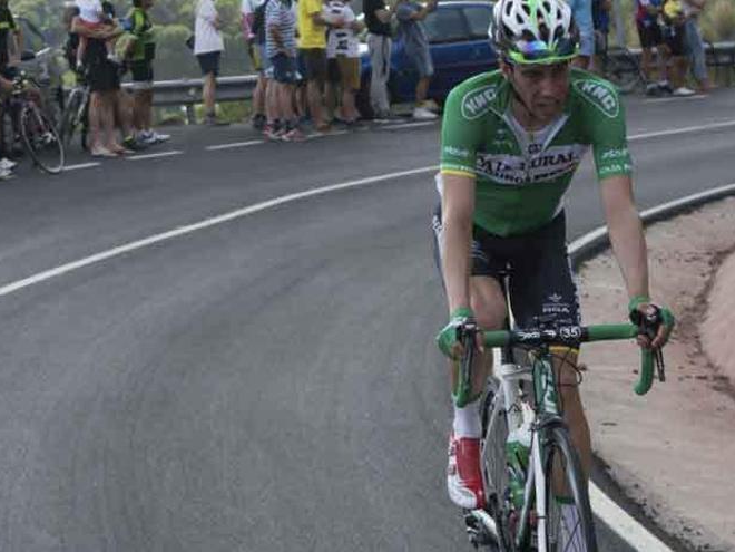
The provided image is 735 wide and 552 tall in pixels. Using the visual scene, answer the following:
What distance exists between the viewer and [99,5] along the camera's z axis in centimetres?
2130

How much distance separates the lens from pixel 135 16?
22060mm

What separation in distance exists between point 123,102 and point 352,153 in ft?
8.89

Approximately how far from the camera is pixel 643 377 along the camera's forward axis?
19.5 feet

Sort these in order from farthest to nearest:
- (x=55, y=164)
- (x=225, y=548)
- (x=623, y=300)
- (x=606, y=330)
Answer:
(x=55, y=164) → (x=623, y=300) → (x=225, y=548) → (x=606, y=330)

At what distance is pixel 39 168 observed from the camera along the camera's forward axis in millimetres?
20499

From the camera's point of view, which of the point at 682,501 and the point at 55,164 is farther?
the point at 55,164

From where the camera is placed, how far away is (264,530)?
316 inches

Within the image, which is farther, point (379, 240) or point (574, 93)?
point (379, 240)

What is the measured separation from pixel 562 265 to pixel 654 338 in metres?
0.98

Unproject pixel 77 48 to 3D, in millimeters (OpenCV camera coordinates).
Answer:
(-3363, -2634, 22011)

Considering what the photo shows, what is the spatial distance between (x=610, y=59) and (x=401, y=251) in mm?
14086

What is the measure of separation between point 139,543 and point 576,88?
2.77m

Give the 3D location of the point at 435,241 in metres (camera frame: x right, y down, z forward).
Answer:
(0.25, -0.13, 7.01)

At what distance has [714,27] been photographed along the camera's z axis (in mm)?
39297

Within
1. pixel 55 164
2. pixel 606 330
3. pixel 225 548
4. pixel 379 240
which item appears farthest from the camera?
pixel 55 164

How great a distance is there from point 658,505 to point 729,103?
773 inches

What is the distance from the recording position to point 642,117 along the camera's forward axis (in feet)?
83.2

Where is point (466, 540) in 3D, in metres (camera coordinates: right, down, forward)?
(0.40, 1.08, 7.76)

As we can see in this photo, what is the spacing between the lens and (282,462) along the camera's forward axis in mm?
9128

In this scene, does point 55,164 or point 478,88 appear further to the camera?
point 55,164

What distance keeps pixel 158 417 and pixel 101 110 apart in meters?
11.8

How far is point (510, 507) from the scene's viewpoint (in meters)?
6.55
